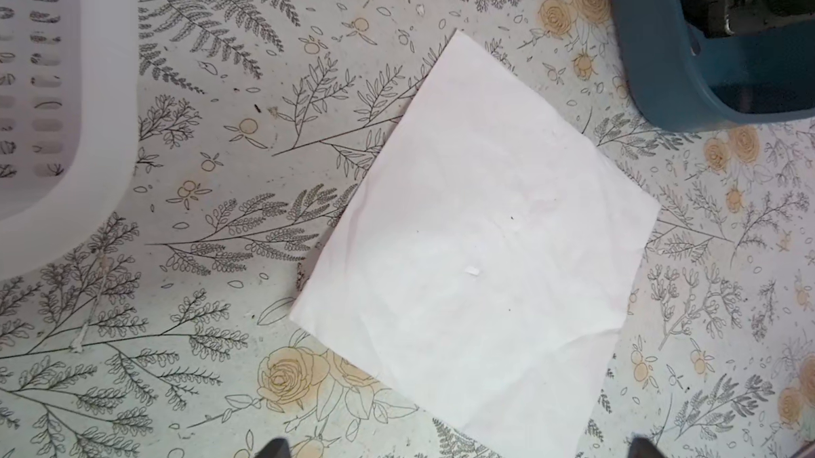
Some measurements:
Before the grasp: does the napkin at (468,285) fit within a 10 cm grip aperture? Nope.
